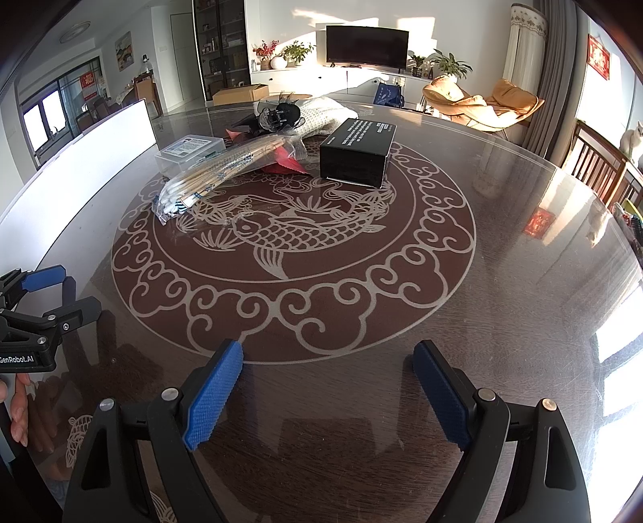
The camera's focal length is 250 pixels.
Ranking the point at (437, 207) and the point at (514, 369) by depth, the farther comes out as the point at (437, 207).
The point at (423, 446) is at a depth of 90 mm.
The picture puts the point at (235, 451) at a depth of 89 mm.
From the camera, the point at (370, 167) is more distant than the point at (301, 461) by 104 mm.
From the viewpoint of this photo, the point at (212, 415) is 74 mm away.
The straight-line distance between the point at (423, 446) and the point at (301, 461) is 57 mm.
